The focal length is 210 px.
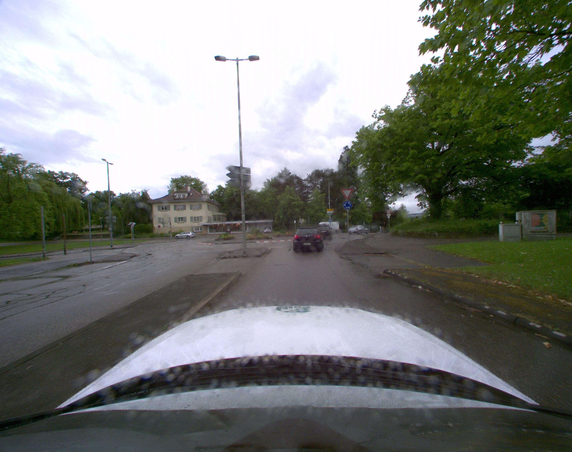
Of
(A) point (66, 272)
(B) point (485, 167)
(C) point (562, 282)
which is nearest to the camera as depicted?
(C) point (562, 282)

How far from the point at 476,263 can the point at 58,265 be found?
62.8ft

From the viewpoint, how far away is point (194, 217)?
56.4 metres

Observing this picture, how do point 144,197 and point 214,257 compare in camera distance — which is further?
point 144,197

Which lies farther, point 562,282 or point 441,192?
point 441,192

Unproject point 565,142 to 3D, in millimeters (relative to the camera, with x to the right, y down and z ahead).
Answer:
(6963, -2058, 5408)

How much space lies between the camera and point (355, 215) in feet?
199

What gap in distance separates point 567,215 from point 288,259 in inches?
853

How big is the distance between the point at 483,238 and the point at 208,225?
180ft

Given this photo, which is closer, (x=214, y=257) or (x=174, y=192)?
(x=214, y=257)

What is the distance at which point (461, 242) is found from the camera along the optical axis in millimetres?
11165

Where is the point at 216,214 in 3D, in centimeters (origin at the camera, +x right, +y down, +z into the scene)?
(-2145, -301, 6222)

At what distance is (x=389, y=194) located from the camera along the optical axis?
69.0ft

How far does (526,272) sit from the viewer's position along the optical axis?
525 cm

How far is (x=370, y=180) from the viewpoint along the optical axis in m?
24.5

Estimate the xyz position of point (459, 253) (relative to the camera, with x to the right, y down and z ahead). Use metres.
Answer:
(7.11, 1.17, 8.99)

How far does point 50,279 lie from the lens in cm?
784

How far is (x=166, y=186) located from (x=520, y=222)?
3185 inches

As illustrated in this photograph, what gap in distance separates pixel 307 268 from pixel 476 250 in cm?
729

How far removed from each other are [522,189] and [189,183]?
78935 mm

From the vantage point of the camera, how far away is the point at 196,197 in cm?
5680

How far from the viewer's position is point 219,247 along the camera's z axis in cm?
1706

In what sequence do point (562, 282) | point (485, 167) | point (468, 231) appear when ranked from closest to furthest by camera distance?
point (562, 282) → point (468, 231) → point (485, 167)
